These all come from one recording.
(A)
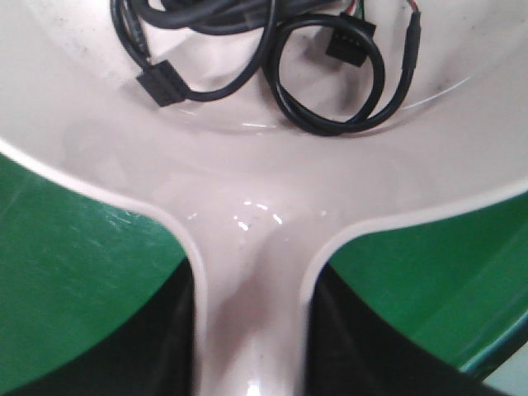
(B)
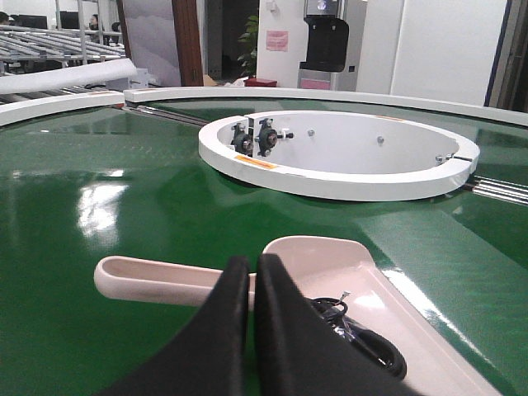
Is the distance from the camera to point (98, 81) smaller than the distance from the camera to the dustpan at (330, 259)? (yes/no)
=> no
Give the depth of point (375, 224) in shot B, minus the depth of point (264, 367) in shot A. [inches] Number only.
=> 18.9
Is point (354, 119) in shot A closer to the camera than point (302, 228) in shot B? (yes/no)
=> yes
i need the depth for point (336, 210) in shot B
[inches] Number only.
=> 24.1
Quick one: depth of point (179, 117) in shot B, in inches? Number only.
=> 48.3
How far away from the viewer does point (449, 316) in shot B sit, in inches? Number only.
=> 15.3
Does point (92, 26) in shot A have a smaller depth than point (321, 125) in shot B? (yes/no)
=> yes
